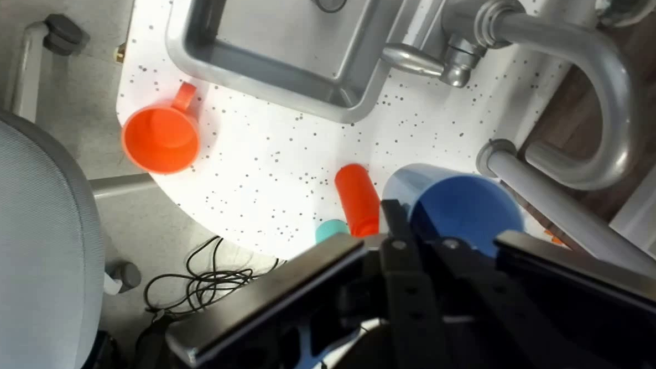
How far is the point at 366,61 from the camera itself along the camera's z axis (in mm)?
376

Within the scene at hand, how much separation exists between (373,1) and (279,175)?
0.630ft

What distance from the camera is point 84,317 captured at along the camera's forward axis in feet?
1.866

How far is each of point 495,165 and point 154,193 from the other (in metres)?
0.842

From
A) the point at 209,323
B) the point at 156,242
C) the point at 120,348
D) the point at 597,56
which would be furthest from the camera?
the point at 120,348

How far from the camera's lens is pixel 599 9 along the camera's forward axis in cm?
34.7

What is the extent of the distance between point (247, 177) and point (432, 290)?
12.06 inches

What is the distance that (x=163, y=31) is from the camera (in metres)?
0.319

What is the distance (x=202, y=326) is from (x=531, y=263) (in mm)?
90

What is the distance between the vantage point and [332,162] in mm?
391

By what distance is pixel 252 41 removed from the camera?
39.5cm

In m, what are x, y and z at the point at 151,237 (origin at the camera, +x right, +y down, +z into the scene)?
(-0.459, 0.137, 1.067)

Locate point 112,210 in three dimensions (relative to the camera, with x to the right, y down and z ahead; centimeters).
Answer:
(-52.1, 6.3, 99.4)

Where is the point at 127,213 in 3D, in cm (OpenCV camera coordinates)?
(-49.2, 7.1, 101.0)

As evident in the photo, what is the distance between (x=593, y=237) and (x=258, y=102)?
280mm

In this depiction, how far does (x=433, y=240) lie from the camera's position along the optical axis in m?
0.133

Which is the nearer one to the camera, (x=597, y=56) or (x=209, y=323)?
(x=209, y=323)

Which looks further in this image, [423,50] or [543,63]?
[543,63]

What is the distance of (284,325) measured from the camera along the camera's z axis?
9.6 cm

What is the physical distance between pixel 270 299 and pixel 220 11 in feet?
1.140

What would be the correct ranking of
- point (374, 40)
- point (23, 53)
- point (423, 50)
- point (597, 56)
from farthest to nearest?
point (23, 53) → point (374, 40) → point (423, 50) → point (597, 56)

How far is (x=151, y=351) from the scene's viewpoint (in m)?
1.126

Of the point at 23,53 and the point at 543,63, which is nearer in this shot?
the point at 543,63
